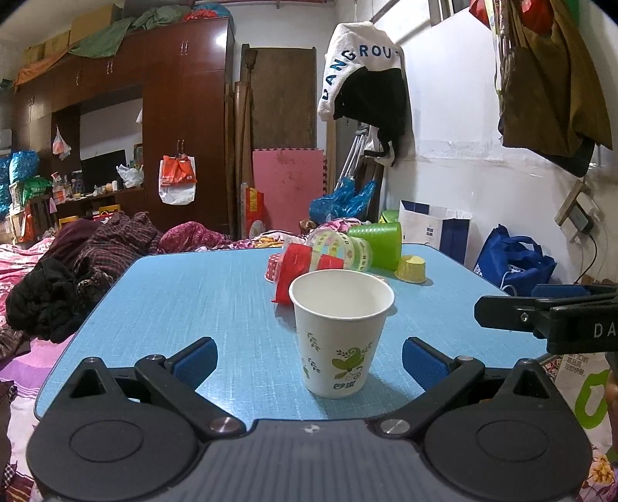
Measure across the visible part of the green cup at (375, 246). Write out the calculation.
Real span ≈ 6.6 cm
Edge pixels: (373, 224), (377, 267)
Apparent span = sqrt((377 - 373)^2 + (267 - 224)^2) = 43 px
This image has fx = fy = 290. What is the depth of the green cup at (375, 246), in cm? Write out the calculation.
Depth = focal length * real span / apparent span = 290 * 6.6 / 43 = 44.5 cm
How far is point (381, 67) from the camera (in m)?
1.18
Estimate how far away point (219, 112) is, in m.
2.08
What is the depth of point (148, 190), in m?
2.23
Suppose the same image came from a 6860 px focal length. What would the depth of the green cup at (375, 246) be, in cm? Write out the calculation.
Depth = focal length * real span / apparent span = 6860 * 6.6 / 43 = 1052.9 cm
